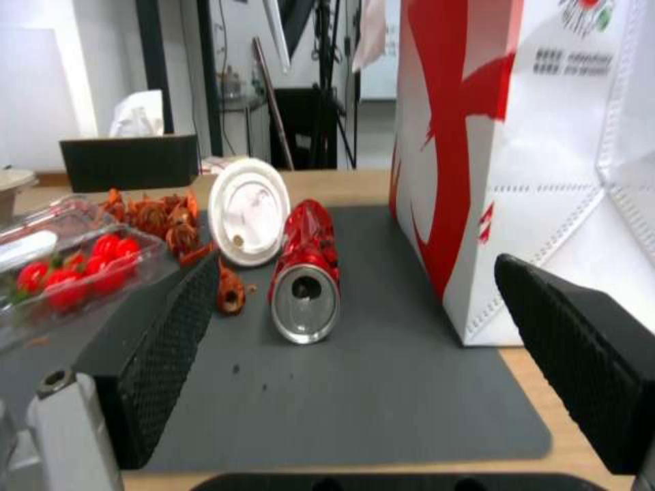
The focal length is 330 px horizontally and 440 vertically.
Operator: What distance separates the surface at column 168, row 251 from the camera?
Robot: 40.5 cm
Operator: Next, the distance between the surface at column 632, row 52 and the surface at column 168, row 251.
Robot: 44.6 cm
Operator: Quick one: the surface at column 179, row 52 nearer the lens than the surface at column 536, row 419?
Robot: nope
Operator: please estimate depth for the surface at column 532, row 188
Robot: 22.8 cm
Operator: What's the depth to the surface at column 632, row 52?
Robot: 20.8 cm
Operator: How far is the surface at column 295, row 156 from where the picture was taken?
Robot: 279.1 cm
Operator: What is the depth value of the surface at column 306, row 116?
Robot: 269.0 cm
